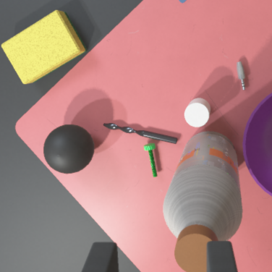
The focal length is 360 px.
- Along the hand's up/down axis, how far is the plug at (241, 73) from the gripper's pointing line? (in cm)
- 3.5 centimetres up
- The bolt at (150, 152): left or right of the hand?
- Left
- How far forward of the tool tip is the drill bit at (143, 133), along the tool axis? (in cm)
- 30.5 centimetres
